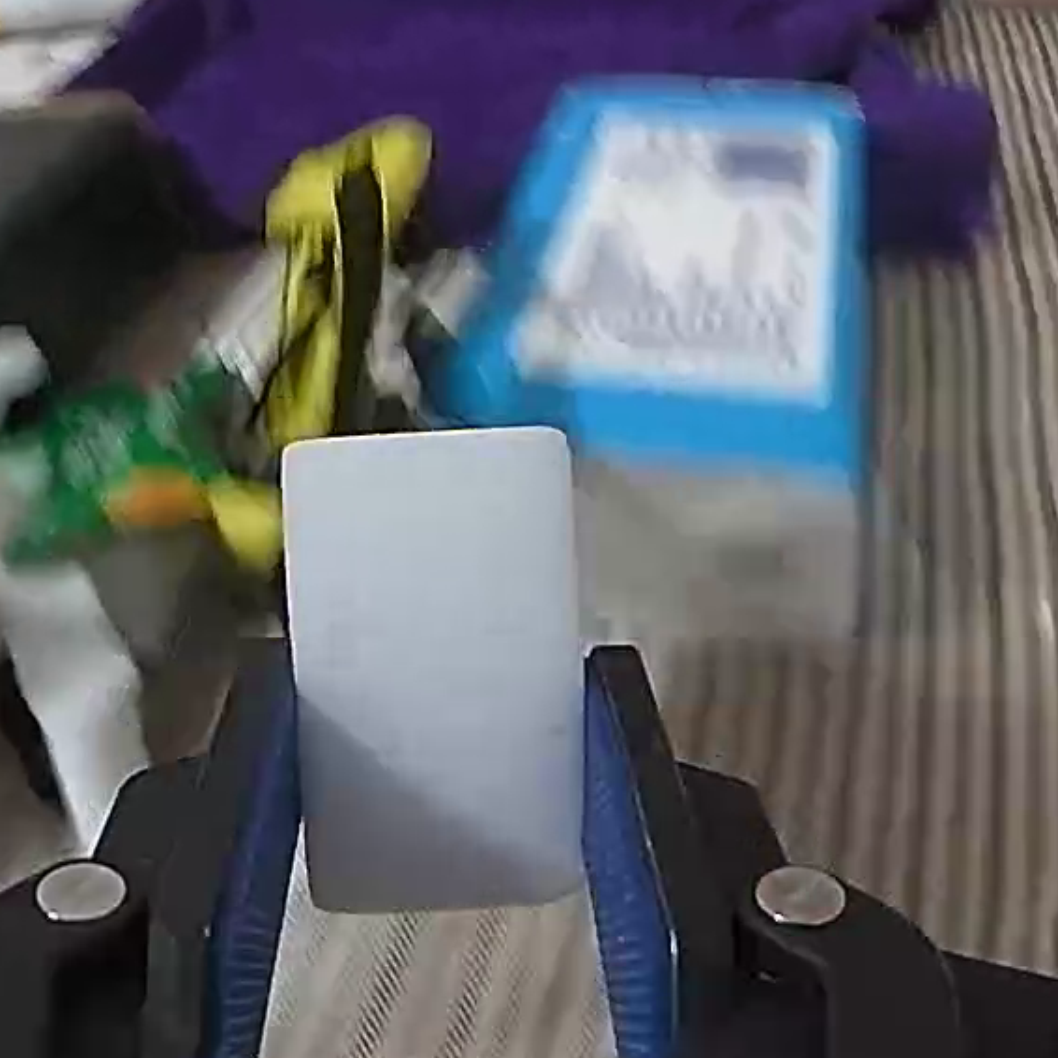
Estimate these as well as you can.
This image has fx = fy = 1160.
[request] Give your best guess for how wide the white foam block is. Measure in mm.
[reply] 30 mm
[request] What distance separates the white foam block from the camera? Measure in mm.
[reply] 118 mm
